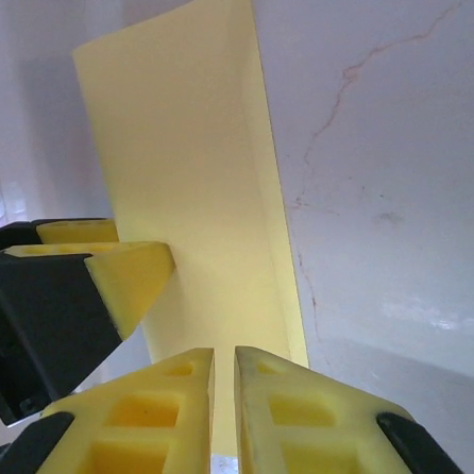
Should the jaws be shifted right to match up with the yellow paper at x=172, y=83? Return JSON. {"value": false}
